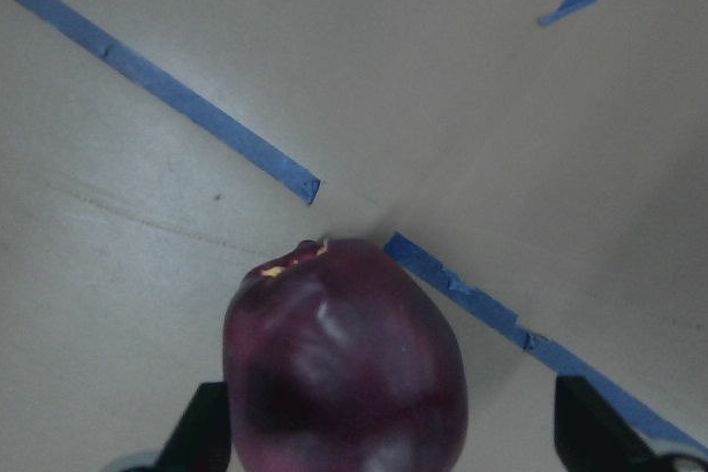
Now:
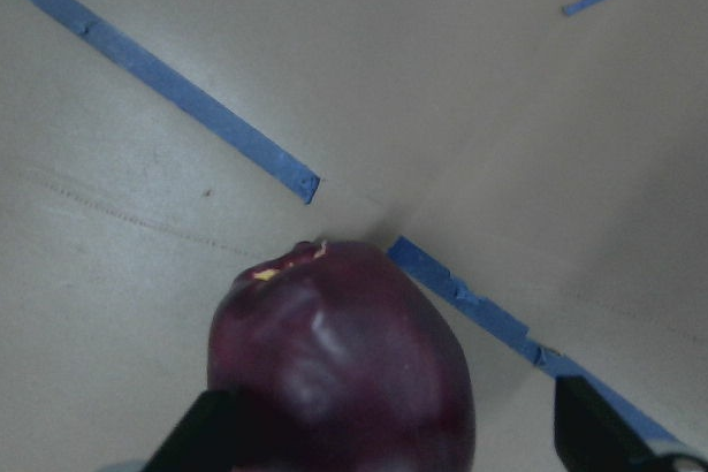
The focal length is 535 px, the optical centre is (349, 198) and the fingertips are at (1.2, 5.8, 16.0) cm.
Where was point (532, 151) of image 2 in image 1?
[516, 152]
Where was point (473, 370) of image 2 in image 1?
[465, 352]
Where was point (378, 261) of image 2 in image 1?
[375, 256]
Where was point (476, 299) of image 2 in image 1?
[467, 289]
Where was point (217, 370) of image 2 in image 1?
[231, 359]
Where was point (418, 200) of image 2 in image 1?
[411, 199]
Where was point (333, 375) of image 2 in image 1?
[338, 358]
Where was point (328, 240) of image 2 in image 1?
[329, 238]
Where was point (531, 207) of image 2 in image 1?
[517, 203]
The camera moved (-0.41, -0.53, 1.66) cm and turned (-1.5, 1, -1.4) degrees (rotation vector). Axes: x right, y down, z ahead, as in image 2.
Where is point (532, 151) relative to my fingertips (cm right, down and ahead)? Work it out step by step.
Same point in image 1: (516, 152)
Lens distortion: small
Without the rotation = (516, 152) rotated by (1.5, -1, 1.4) degrees = (507, 142)
Disparity in x = 507 - 532 = -25 px
Pixels from centre = 507 - 349 = 158 px
Depth = (focal length * move right - pixels from centre * move ahead) / disparity = (535 * (-0.41) - 158 * 1.66) / (-25) = (-219.35 - 262.28) / (-25) = -481.63 / (-25) = 19.3 cm
Right of the camera = (x - centre x) * depth / focal length = (532 - 349) * 19.3 / 535 = 6.6 cm
Down from the camera = (y - centre y) * depth / focal length = (151 - 198) * 19.3 / 535 = -1.7 cm
From the fingertips = (right, down, depth) - fingertips = (6.6, -1.7, 19.3) - (1.2, 5.8, 16.0) = (5.4, -7.5, 3.3) cm
Between the fingers? no
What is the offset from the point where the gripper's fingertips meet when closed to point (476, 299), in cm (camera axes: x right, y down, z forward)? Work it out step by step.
Same point in image 1: (467, 289)
Lens distortion: small
Without the rotation = (467, 289) rotated by (1.5, -1, 1.4) degrees = (455, 277)
Disparity in y = 277 - 299 = -22 px
Pixels from centre = 277 - 198 = 79 px
Depth = (focal length * move down - pixels from centre * move ahead) / disparity = (535 * (-0.53) - 79 * 1.66) / (-22) = (-283.55 - 131.14) / (-22) = -414.69 / (-22) = 18.8 cm
Right of the camera = (x - centre x) * depth / focal length = (476 - 349) * 18.8 / 535 = 4.5 cm
Down from the camera = (y - centre y) * depth / focal length = (299 - 198) * 18.8 / 535 = 3.5 cm
From the fingertips = (right, down, depth) - fingertips = (4.5, 3.5, 18.8) - (1.2, 5.8, 16.0) = (3.3, -2.3, 2.8) cm
Between the fingers? no
